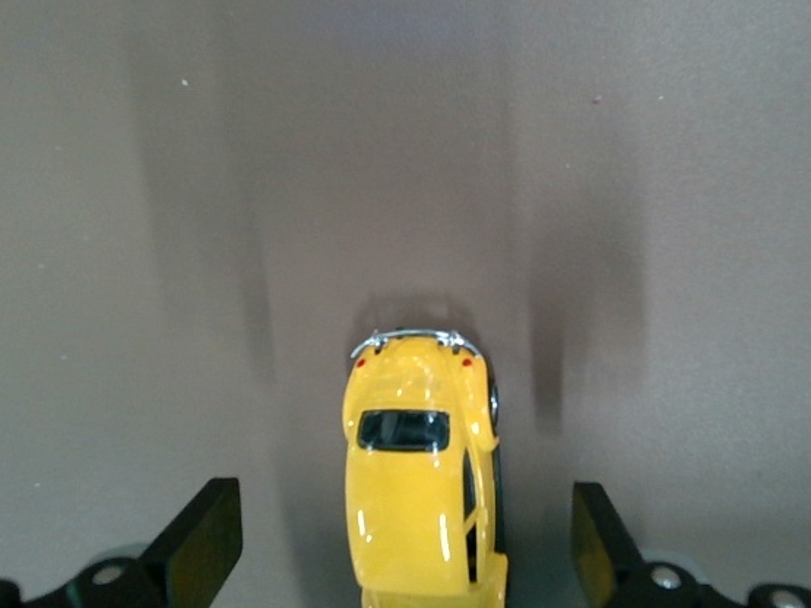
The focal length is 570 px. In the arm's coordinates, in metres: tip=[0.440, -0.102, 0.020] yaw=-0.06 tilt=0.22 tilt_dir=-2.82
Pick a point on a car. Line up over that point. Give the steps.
Car: at (424, 513)
Going straight down, the gripper lands at: (411, 494)
Error right in the image ≈ 0.006 m
Error up in the image ≈ -0.001 m
Image right, in the arm's axes = (cos(yaw), sin(yaw)) = (cos(-0.06), sin(-0.06)) = (0.998, -0.060)
Image up, in the arm's axes = (-sin(yaw), cos(yaw)) = (0.060, 0.998)
Move = error right · image right + error up · image up = 0.006 · (0.998, -0.060) + (-0.001) · (0.060, 0.998) = (0.006, -0.001) m
Goal = tip + move = (0.440, -0.102) + (0.006, -0.001) = (0.446, -0.103) m
Distance to move = √(0.006² + (-0.001)²) = 0.006 m
Lined up already (within 0.02 m)? 0.006 < 0.02, so yes
